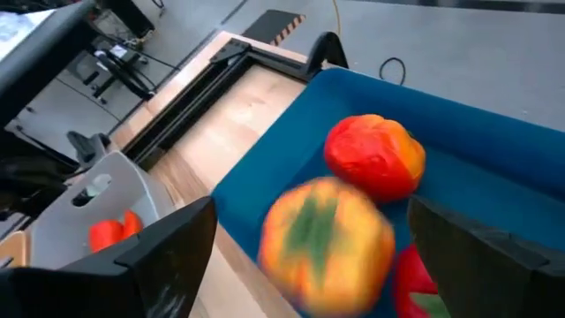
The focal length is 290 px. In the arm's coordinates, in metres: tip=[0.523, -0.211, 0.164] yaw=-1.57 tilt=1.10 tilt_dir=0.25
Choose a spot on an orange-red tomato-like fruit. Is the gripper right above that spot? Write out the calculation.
Orange-red tomato-like fruit: at (373, 155)
Spot straight below the gripper: (371, 278)
Gap right in the picture ≈ 0.019 m
Gap up in the picture ≈ 0.086 m
Picture right, in the arm's axes = (cos(yaw), sin(yaw)) = (cos(-1.57), sin(-1.57)) = (0.001, -1.000)
Picture up, in the arm's axes = (-sin(yaw), cos(yaw)) = (1.000, 0.001)
Move = gap right * picture right + gap up * picture up = 0.019 * (0.001, -1.000) + 0.086 * (1.000, 0.001) = (0.086, -0.019) m
Goal = tip + move = (0.523, -0.211) + (0.086, -0.019) = (0.609, -0.230) m
Length of the move = sqrt(0.086^2 + (-0.019)^2) = 0.088 m
Lined up (within 0.02 m)? 0.088 >= 0.02, so no
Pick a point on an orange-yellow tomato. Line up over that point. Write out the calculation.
Orange-yellow tomato: at (327, 248)
Spot straight below the gripper: (371, 278)
Gap right in the picture ≈ -0.023 m
Gap up in the picture ≈ 0.019 m
Picture right, in the arm's axes = (cos(yaw), sin(yaw)) = (cos(-1.57), sin(-1.57)) = (0.001, -1.000)
Picture up, in the arm's axes = (-sin(yaw), cos(yaw)) = (1.000, 0.001)
Move = gap right * picture right + gap up * picture up = -0.023 * (0.001, -1.000) + 0.019 * (1.000, 0.001) = (0.019, 0.023) m
Goal = tip + move = (0.523, -0.211) + (0.019, 0.023) = (0.542, -0.188) m
Length of the move = sqrt(0.019^2 + 0.023^2) = 0.030 m
Lined up already (within 0.02 m)? 0.030 >= 0.02, so no
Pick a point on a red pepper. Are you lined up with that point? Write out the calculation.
Red pepper: at (418, 304)
Spot straight below the gripper: (371, 278)
Gap right in the picture ≈ 0.023 m
Gap up in the picture ≈ -0.016 m
Picture right, in the arm's axes = (cos(yaw), sin(yaw)) = (cos(-1.57), sin(-1.57)) = (0.001, -1.000)
Picture up, in the arm's axes = (-sin(yaw), cos(yaw)) = (1.000, 0.001)
Move = gap right * picture right + gap up * picture up = 0.023 * (0.001, -1.000) + (-0.016) * (1.000, 0.001) = (-0.016, -0.023) m
Goal = tip + move = (0.523, -0.211) + (-0.016, -0.023) = (0.507, -0.234) m
Length of the move = sqrt((-0.016)^2 + (-0.023)^2) = 0.028 m
Lined up (within 0.02 m)? 0.028 >= 0.02, so no
